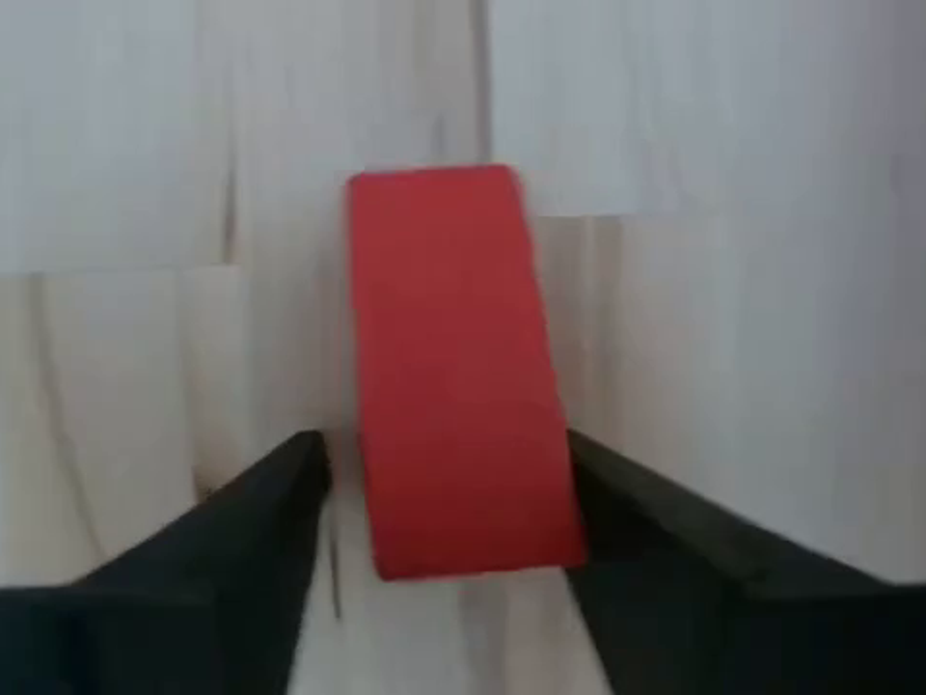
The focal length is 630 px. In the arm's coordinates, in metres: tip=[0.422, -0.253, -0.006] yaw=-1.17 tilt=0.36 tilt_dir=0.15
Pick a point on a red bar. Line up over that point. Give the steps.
Red bar: at (456, 367)
Spot straight below the gripper: (433, 458)
Error right in the image ≈ -0.004 m
Error up in the image ≈ 0.017 m
Image right, in the arm's axes = (cos(yaw), sin(yaw)) = (cos(-1.17), sin(-1.17)) = (0.390, -0.921)
Image up, in the arm's axes = (-sin(yaw), cos(yaw)) = (0.921, 0.390)
Move = error right × image right + error up × image up = -0.004 × (0.390, -0.921) + 0.017 × (0.921, 0.390) = (0.014, 0.010) m
New position = tip + move = (0.422, -0.253) + (0.014, 0.010) = (0.436, -0.243) m
Length of the move = √(0.014² + 0.010²) = 0.017 m
Lined up before the move (within 0.02 m)? 0.017 < 0.02, so yes
